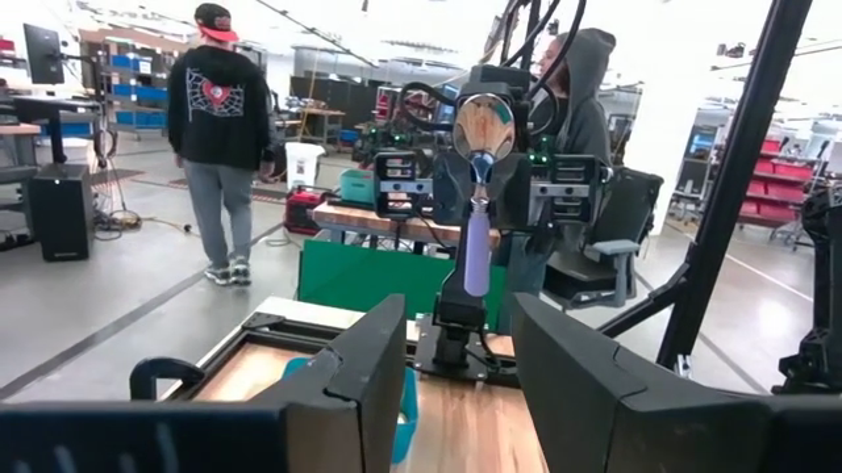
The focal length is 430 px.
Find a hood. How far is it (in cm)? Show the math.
Position in the image: (229, 70)
Edge pixels: (218, 85), (227, 50)
Size in the image = √((227 - 218)² + (85 - 50)²) = 36 px
True size ≈ 19.7 cm
Depth = focal length × true size / size in the image = 430 × 19.7 / 36 = 235.3 cm
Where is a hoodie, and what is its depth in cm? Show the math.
Position in the image: (217, 112)
Edge pixels: (220, 49), (220, 163)
Size in the image = 163 - 49 = 114 px
True size ≈ 62.3 cm
Depth = focal length × true size / size in the image = 430 × 62.3 / 114 = 235.0 cm
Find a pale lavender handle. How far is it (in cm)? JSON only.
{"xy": [478, 248], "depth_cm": 29.4}
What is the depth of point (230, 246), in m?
2.940
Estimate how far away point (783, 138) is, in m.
5.063
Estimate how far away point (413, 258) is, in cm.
172.4
